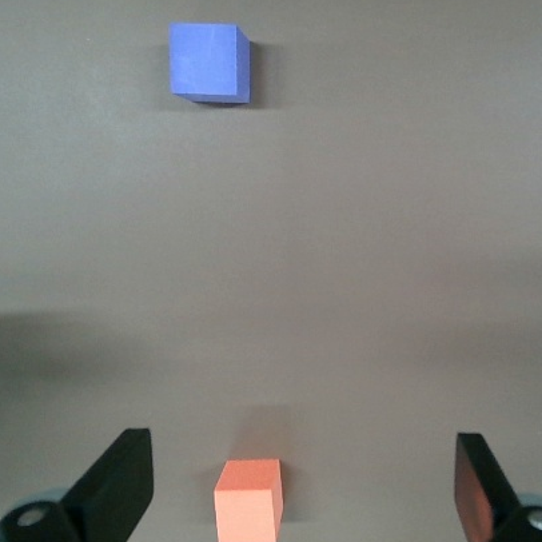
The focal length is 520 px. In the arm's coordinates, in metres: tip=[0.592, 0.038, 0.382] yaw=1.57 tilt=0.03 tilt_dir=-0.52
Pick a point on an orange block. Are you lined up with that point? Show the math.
Orange block: pixel (247, 502)
Going straight down, the gripper lands at: (334, 258)
Gap right in the picture ≈ -0.092 m
Gap up in the picture ≈ -0.248 m
Picture right, in the arm's axes = (cos(yaw), sin(yaw)) = (cos(1.57), sin(1.57)) = (0.001, 1.000)
Picture up, in the arm's axes = (-sin(yaw), cos(yaw)) = (-1.000, 0.001)
Move = gap right × picture right + gap up × picture up = -0.092 × (0.001, 1.000) + (-0.248) × (-1.000, 0.001) = (0.248, -0.092) m
Goal = tip + move = (0.592, 0.038) + (0.248, -0.092) = (0.840, -0.054) m
Distance to move = √(0.248² + (-0.092)²) = 0.265 m
Lined up (within 0.02 m)? 0.265 ≥ 0.02, so no
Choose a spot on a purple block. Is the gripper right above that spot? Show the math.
Purple block: pixel (208, 63)
Going straight down, the gripper lands at: (334, 258)
Gap right in the picture ≈ -0.108 m
Gap up in the picture ≈ 0.185 m
Picture right, in the arm's axes = (cos(yaw), sin(yaw)) = (cos(1.57), sin(1.57)) = (0.001, 1.000)
Picture up, in the arm's axes = (-sin(yaw), cos(yaw)) = (-1.000, 0.001)
Move = gap right × picture right + gap up × picture up = -0.108 × (0.001, 1.000) + 0.185 × (-1.000, 0.001) = (-0.185, -0.108) m
Goal = tip + move = (0.592, 0.038) + (-0.185, -0.108) = (0.407, -0.070) m
Distance to move = √((-0.185)² + (-0.108)²) = 0.214 m
Lined up (within 0.02 m)? 0.214 ≥ 0.02, so no
